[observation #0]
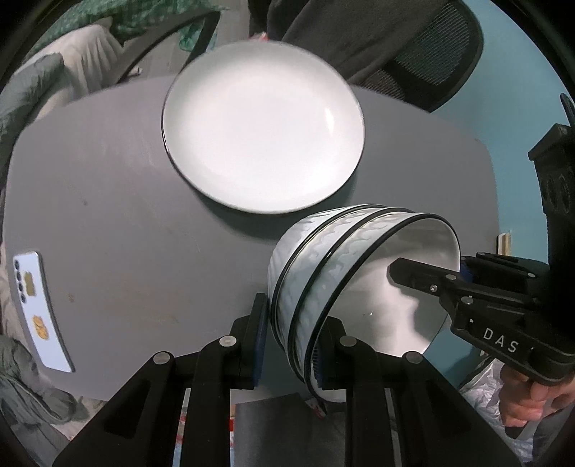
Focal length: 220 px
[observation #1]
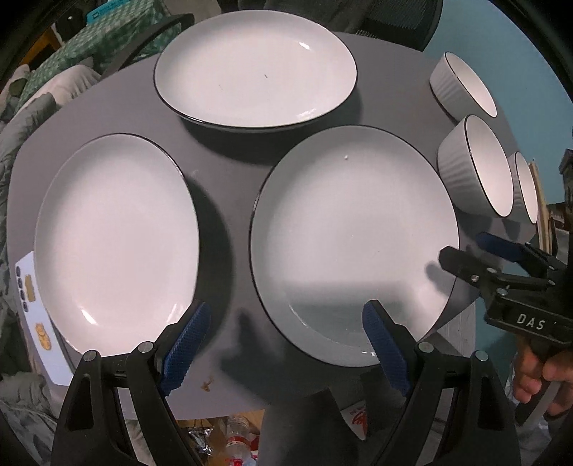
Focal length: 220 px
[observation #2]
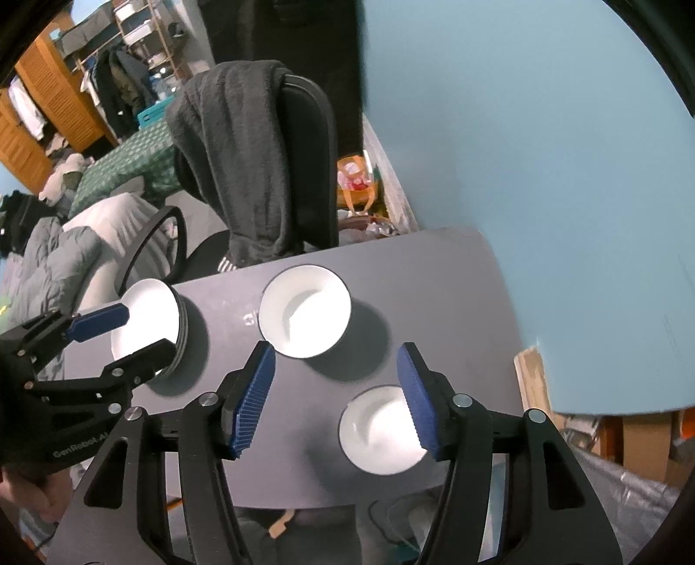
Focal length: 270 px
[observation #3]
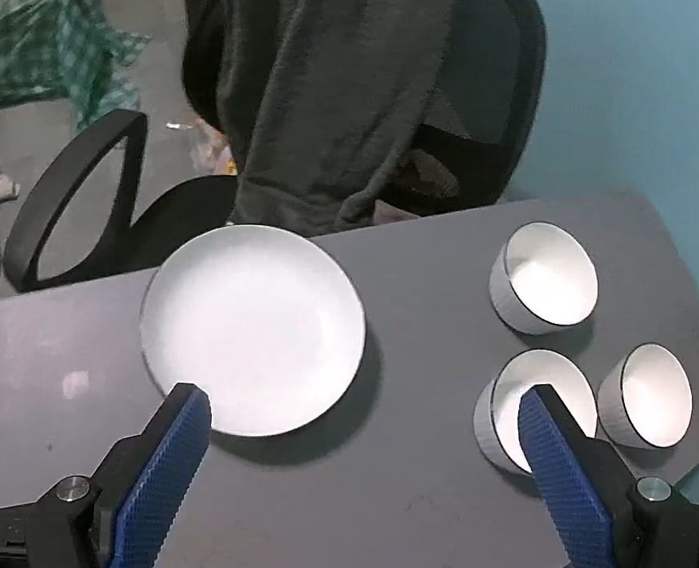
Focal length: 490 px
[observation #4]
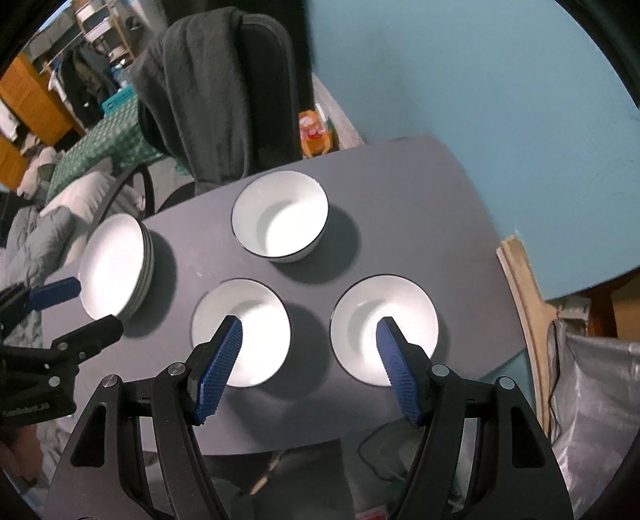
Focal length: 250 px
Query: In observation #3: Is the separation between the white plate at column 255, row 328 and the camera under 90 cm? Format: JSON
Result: {"estimate": true}
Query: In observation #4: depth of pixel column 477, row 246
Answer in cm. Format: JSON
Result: {"estimate_cm": 27.9}
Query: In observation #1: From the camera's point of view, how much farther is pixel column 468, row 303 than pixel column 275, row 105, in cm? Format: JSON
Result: {"estimate_cm": 3.4}
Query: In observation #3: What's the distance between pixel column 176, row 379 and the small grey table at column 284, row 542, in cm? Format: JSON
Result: {"estimate_cm": 14.3}
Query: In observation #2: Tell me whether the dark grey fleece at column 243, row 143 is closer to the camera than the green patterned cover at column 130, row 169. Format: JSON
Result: {"estimate": true}
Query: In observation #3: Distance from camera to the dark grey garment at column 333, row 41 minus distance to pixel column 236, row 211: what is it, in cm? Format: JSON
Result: {"estimate_cm": -16.8}
